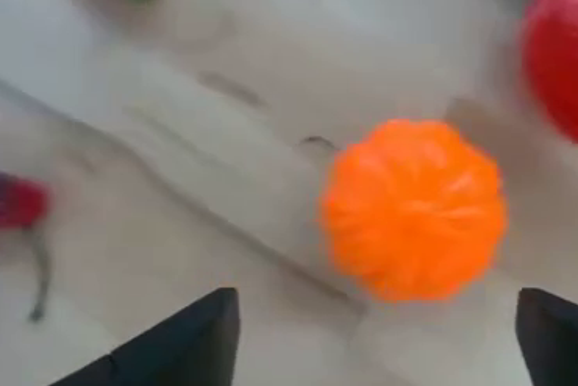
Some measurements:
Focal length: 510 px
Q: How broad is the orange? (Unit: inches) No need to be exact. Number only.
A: 2
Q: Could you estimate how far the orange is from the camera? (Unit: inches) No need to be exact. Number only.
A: 5
